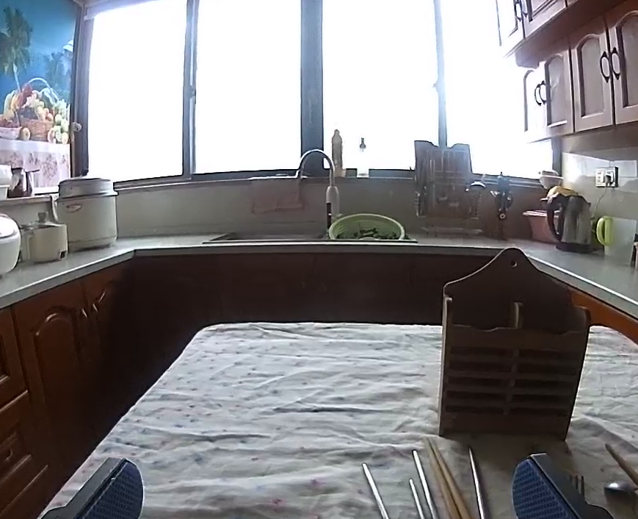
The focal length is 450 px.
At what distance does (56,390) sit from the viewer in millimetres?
1109

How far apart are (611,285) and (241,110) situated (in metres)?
1.957

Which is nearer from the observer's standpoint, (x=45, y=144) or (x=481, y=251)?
(x=481, y=251)

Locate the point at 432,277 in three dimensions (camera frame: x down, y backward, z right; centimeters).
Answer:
(5.8, -157.4, 39.9)

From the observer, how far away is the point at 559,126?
1622mm

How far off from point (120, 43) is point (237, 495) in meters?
2.670

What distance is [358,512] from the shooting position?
305mm

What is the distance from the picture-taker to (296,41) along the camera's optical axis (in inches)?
87.80

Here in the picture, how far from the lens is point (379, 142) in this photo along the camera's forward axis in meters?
2.260

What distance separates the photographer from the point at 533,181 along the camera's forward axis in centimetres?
215.5

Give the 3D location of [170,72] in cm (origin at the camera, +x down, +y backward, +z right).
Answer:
(-105.6, -227.4, -80.7)

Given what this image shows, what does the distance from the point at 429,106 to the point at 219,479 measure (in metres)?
2.226

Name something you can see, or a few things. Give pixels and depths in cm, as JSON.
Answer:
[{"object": "slatted wooden utensil holder", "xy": [512, 361], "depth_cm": 39.3}, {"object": "cloth-covered table", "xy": [272, 508], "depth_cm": 30.7}]

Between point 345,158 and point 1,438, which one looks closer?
point 1,438

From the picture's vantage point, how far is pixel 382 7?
2.176 metres

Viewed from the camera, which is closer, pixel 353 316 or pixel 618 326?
pixel 618 326

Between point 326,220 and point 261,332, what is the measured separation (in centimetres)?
138.9

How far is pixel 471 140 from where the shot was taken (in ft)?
7.304
